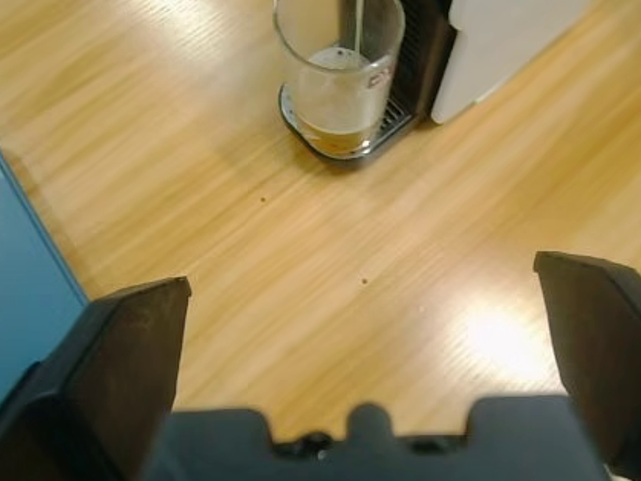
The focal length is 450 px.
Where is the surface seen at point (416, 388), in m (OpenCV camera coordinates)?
(0.067, 0.102, 0.301)

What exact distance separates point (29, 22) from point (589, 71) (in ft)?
1.51

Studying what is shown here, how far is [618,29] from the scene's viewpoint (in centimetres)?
41.0

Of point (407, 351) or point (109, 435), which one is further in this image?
point (407, 351)

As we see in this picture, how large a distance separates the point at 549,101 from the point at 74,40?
385mm

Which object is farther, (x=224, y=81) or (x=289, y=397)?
(x=224, y=81)

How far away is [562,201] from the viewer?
0.35m

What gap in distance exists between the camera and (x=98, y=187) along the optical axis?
35.4 cm

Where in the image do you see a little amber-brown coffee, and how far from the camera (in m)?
[341,134], 0.318 m

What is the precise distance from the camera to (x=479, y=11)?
10.59 inches

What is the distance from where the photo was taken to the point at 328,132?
12.52 inches

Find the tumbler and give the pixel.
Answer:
(338,60)

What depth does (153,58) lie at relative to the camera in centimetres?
39.4

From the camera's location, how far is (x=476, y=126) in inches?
14.76

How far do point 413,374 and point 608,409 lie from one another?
0.23m

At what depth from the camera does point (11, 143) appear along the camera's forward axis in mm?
367

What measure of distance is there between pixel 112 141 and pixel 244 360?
7.63 inches

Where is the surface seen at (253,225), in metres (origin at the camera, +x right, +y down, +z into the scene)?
(-0.049, -0.010, 0.344)

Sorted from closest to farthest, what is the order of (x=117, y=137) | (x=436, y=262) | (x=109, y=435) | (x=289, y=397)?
(x=109, y=435), (x=289, y=397), (x=436, y=262), (x=117, y=137)
